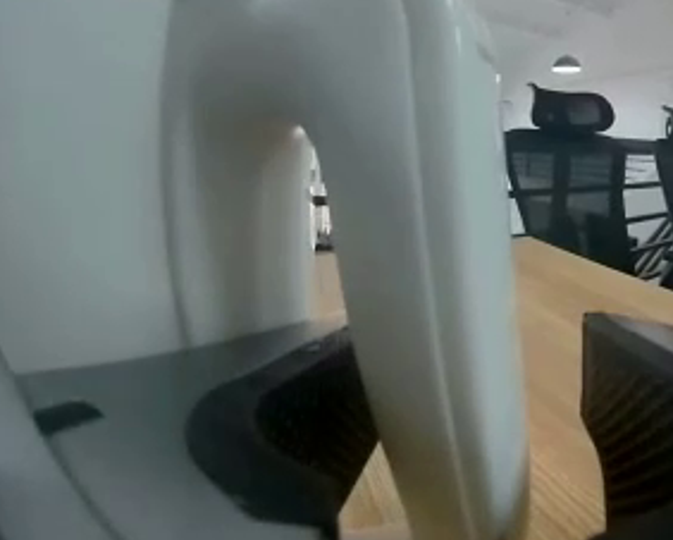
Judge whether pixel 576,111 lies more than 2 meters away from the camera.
no
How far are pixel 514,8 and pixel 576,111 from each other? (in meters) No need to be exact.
Best guess: 5.18 meters.
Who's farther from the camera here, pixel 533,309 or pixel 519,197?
Pixel 519,197 is further away.
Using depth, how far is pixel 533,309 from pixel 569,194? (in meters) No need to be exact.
Looks like 0.70 meters.
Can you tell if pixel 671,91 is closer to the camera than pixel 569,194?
no
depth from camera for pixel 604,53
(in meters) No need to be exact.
Its depth is about 3.83 meters.
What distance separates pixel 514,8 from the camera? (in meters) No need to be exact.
About 4.13 meters.
